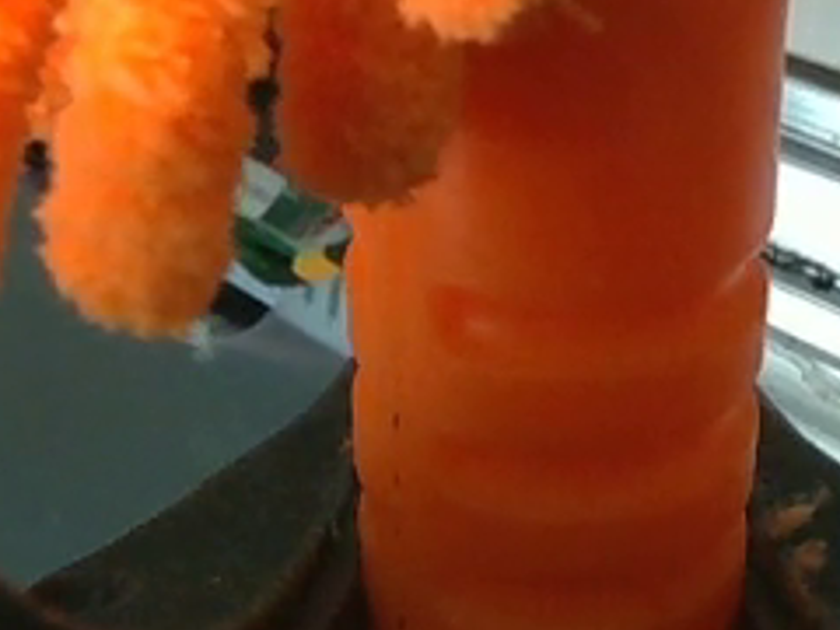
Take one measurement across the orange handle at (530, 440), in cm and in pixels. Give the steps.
True span ≈ 2.4 cm
Opposite edges: (358, 426), (749, 458)
Apparent span = √((749 - 358)² + (458 - 426)²) = 392 px
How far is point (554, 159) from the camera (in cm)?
7.2
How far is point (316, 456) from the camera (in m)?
0.102
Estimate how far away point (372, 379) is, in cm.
8.2
